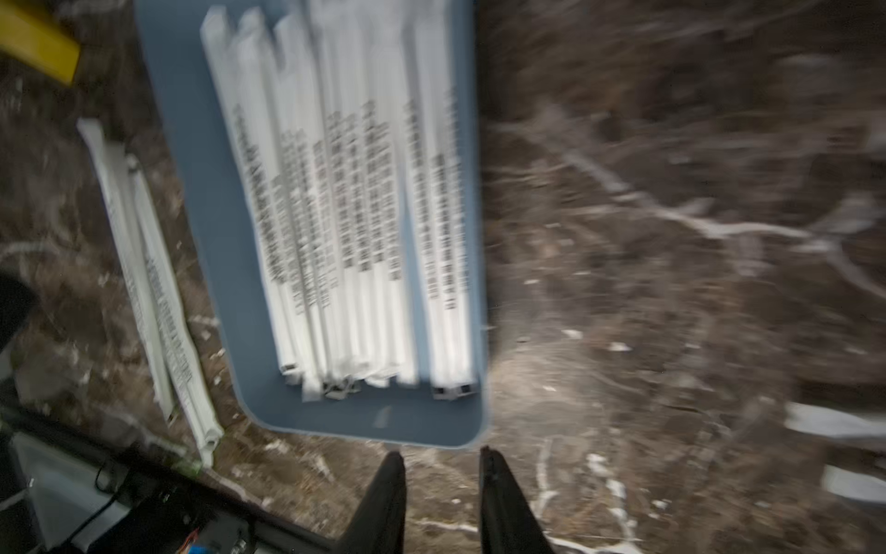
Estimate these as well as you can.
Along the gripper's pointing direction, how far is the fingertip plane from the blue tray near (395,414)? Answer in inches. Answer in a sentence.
Along where the gripper points, the separation between its tips and the blue tray near (395,414) is 3.9 in.

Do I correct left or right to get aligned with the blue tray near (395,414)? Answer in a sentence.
The blue tray near (395,414) is positioned to the gripper's left.

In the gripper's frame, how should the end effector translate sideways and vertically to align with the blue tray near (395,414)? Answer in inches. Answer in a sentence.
The in-plane displacement from the gripper axis to the blue tray near (395,414) amounts to 1.3 in to the left and 3.6 in down.

